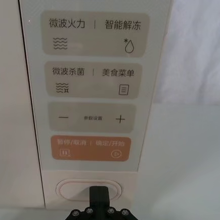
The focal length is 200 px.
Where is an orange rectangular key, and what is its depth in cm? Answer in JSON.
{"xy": [91, 147], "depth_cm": 14.9}
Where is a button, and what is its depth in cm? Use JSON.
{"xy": [71, 190], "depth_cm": 17.3}
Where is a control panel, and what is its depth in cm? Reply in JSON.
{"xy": [91, 91], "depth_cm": 12.6}
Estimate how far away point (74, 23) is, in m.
0.106
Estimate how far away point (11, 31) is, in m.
0.109
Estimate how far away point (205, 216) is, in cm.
20.3
